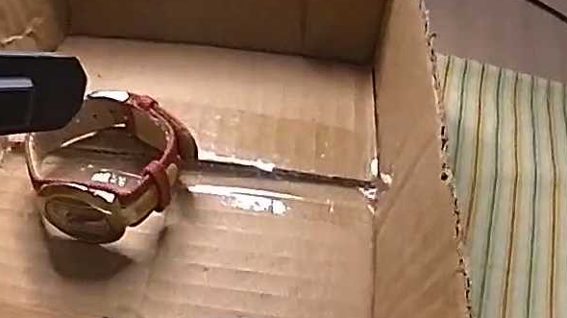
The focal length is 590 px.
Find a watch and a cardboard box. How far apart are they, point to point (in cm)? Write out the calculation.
Watch: pixel (84, 209), depth ≈ 19.5 cm
Cardboard box: pixel (313, 218), depth ≈ 21.5 cm
Gap in the image plane ≈ 8.0 cm
Depth gap = 21.5 − 19.5 = 2.0 cm
Straight-line distance = √(gap in the image plane² + depth gap²) = √(8.0² + 2.0²) = 8.2 cm
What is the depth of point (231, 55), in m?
0.274
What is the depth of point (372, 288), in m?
0.196
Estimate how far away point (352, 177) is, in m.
0.225
